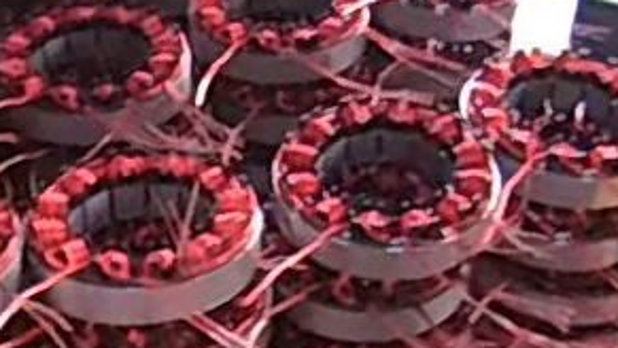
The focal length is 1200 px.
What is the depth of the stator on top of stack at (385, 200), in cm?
48.6
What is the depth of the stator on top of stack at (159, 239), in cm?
45.7
